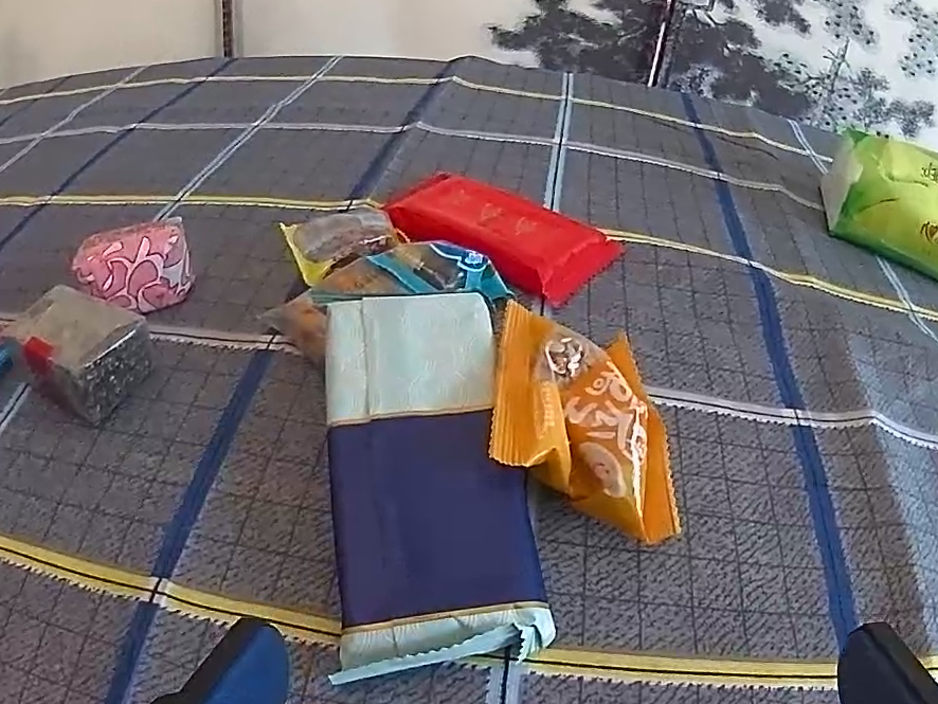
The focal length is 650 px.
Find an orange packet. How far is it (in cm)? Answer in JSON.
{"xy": [572, 408], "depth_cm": 18.8}
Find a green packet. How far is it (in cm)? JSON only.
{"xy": [896, 197], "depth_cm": 33.5}
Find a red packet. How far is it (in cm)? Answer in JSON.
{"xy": [543, 250], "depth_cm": 28.1}
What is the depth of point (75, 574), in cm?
15.6
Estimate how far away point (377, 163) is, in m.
0.344
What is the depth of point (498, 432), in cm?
17.6
